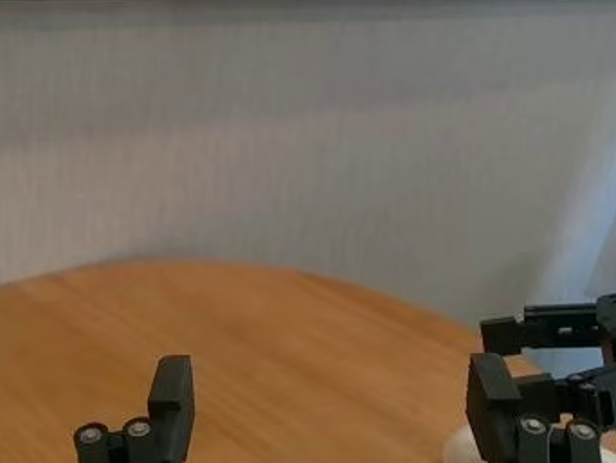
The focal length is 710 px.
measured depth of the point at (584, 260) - 1.311 m
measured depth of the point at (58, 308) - 0.562 m
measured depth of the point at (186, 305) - 0.589 m
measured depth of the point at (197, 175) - 0.659 m
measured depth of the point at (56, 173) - 0.566 m
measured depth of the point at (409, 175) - 0.867 m
